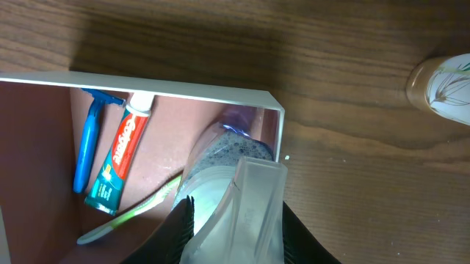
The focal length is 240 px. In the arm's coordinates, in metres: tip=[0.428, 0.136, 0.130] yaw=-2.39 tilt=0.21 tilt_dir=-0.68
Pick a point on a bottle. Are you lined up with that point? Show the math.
Bottle: at (438, 84)
Spot straight below the gripper: (232, 218)
Error right in the image ~ 0.148 m
Error up in the image ~ 0.050 m
Image right, in the arm's axes = (cos(yaw), sin(yaw)) = (cos(-2.39), sin(-2.39)) = (-0.731, -0.683)
Image up, in the arm's axes = (-sin(yaw), cos(yaw)) = (0.683, -0.731)
Move = error right * image right + error up * image up = 0.148 * (-0.731, -0.683) + 0.050 * (0.683, -0.731) = (-0.074, -0.138) m
New position = tip + move = (0.428, 0.136) + (-0.074, -0.138) = (0.354, -0.002) m
Distance to move = sqrt((-0.074)**2 + (-0.138)**2) = 0.157 m
Lined up (within 0.02 m)? 0.157 >= 0.02, so no
